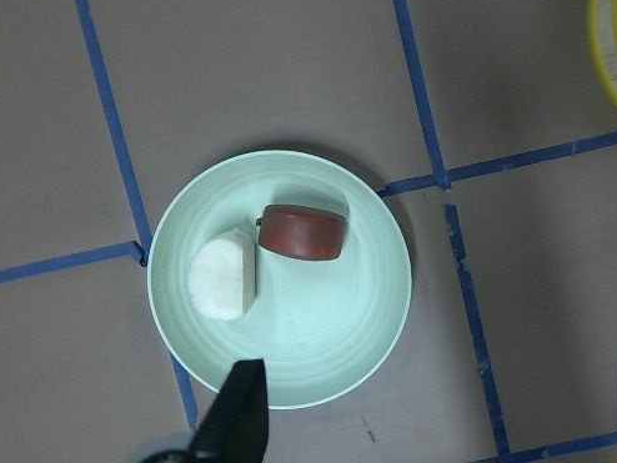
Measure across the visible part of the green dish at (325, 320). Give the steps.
Actual size ≈ 20.1 cm
Edges: (153, 239), (406, 316)
Size in pixels = sqrt((406 - 153)^2 + (316 - 239)^2) = 264 px
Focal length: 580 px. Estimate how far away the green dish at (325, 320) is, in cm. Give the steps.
Depth = focal length * actual size / size in pixels = 580 * 20.1 / 264 = 44.2 cm
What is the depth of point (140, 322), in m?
0.471
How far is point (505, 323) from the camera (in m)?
0.470
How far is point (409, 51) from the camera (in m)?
0.454
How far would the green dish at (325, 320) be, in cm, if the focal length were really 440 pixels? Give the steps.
Depth = focal length * actual size / size in pixels = 440 * 20.1 / 264 = 33.5 cm
